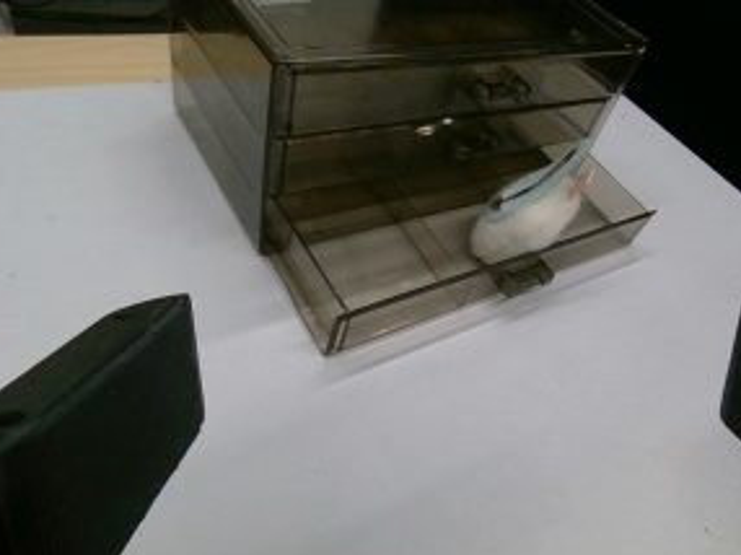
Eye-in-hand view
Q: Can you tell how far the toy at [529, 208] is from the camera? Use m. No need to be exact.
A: 0.29m
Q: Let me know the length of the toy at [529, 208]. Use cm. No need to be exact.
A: 7cm
